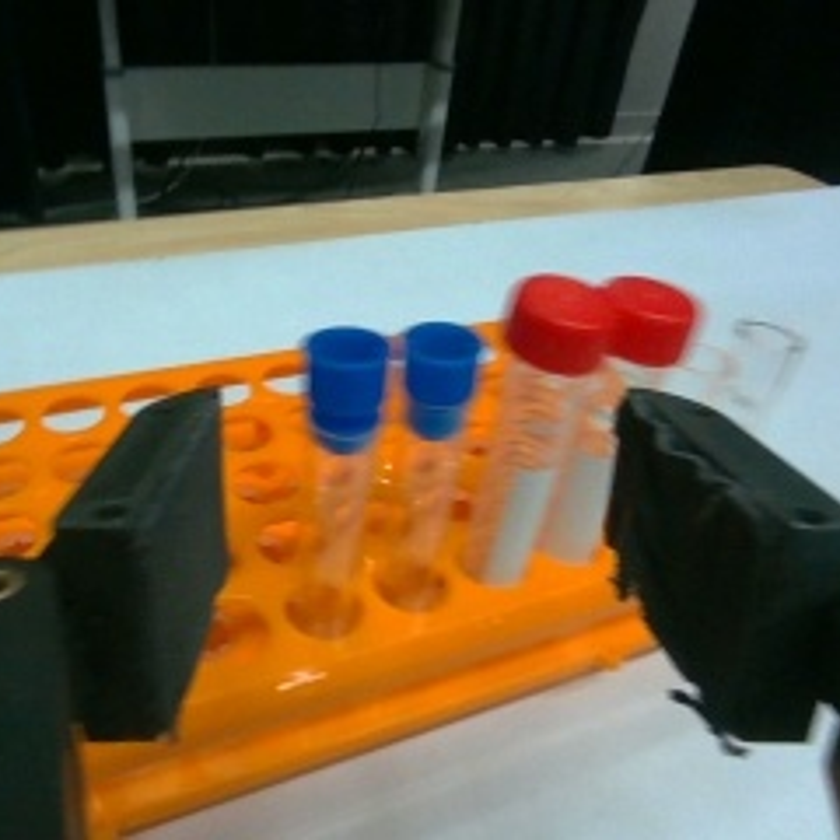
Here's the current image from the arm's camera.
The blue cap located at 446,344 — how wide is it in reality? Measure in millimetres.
13 millimetres wide.

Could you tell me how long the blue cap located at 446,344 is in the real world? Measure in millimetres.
Approximately 23 millimetres.

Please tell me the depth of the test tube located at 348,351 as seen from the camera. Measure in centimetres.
Somewhere near 14.2 centimetres.

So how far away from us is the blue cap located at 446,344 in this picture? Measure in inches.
Maybe 5.9 inches.

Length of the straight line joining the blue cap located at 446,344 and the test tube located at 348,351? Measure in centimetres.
It comes to 2.1 centimetres.

